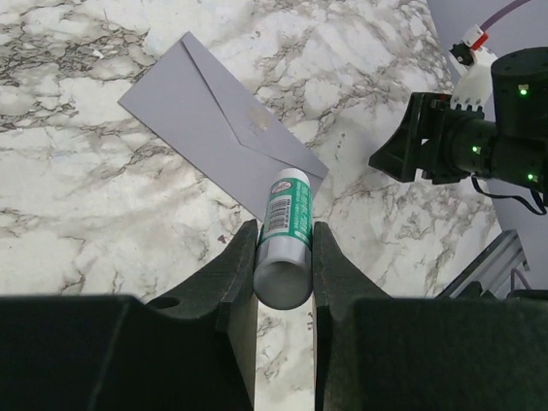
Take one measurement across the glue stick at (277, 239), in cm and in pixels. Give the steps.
Real size ≈ 1.6 cm
Opposite edges: (259, 239), (310, 239)
Size in the image = 310 - 259 = 51 px
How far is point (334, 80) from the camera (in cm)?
52.3
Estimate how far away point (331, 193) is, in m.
0.477
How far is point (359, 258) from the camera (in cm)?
48.7
